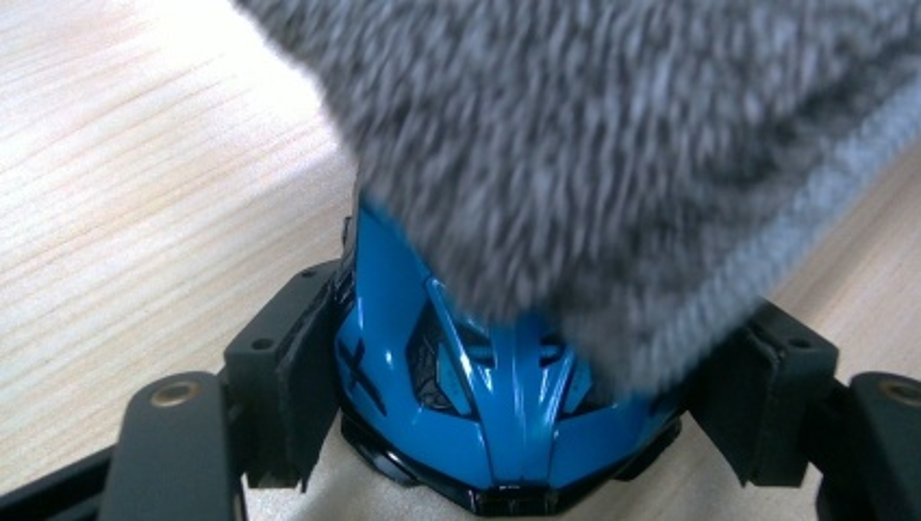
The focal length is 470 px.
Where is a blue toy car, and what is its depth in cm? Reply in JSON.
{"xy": [478, 417], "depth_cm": 7.2}
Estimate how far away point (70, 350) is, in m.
0.106
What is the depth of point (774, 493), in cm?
8.9
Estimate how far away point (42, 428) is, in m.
0.097
